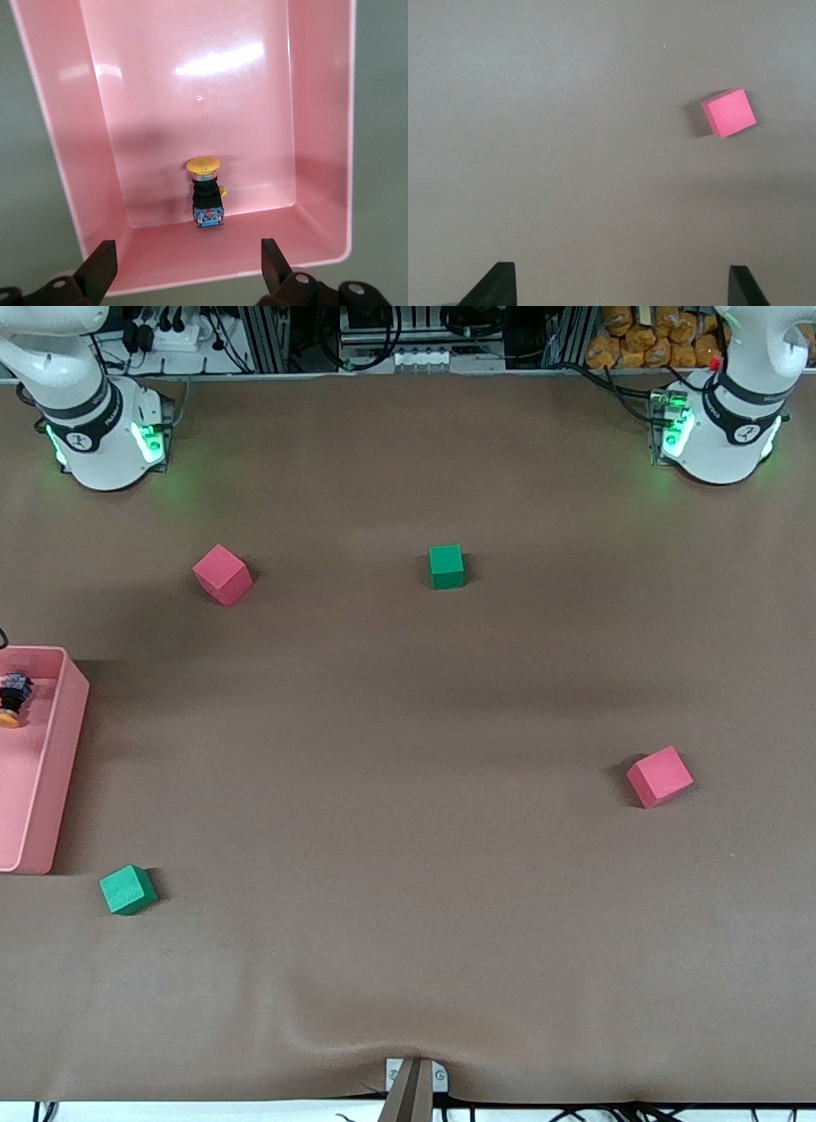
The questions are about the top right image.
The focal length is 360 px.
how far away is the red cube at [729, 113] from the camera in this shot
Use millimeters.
approximately 545 millimetres
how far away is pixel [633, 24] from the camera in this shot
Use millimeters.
approximately 592 millimetres
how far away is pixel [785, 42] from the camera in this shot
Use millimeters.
approximately 576 millimetres
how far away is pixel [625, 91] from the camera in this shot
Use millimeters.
approximately 611 millimetres
